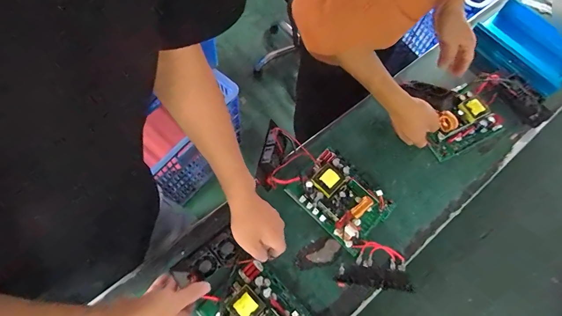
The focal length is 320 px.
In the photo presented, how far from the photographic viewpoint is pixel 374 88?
1.657 feet

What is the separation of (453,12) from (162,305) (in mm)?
634

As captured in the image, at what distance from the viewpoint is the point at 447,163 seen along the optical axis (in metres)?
0.603

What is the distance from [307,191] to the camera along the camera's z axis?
56.4cm

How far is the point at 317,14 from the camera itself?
17.40 inches

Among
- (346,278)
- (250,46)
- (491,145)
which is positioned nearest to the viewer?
(346,278)

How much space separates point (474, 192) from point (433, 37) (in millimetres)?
723

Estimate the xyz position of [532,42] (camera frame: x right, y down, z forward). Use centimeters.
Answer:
(54.2, -25.0, 68.7)

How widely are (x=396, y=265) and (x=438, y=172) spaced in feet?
0.687

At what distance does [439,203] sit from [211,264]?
1.335 ft

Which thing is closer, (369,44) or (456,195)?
(369,44)

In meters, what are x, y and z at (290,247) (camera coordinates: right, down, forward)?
(0.017, 0.152, 0.541)

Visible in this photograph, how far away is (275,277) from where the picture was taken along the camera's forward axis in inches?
20.42

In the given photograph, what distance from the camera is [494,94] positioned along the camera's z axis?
0.620 metres

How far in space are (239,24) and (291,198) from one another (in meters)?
1.177

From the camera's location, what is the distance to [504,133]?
62.9 cm

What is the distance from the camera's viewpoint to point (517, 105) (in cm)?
60.2

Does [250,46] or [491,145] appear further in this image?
[250,46]

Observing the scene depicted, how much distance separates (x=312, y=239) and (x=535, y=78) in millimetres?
544

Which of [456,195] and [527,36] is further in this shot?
[527,36]

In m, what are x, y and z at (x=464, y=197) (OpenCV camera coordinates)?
(0.330, 0.072, 0.575)

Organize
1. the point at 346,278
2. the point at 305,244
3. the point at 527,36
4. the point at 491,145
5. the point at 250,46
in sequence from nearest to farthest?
the point at 346,278
the point at 305,244
the point at 491,145
the point at 527,36
the point at 250,46

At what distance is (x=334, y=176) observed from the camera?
560mm
